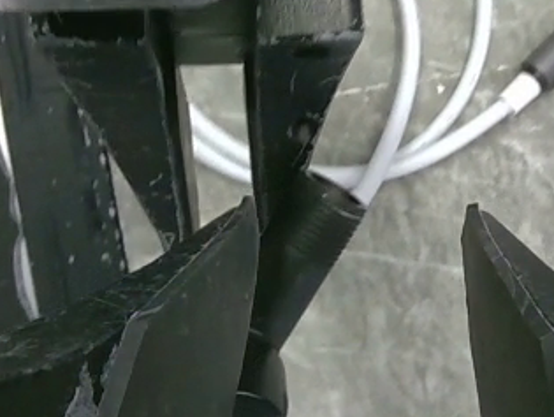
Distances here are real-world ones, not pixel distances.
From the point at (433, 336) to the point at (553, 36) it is 26.1 cm.
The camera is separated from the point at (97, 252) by 52.0 cm.
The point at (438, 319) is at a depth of 55.3 cm.
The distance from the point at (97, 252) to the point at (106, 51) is 39.7 cm.
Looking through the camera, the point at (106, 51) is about 13.8 cm away.
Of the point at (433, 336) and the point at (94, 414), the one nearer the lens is the point at (94, 414).
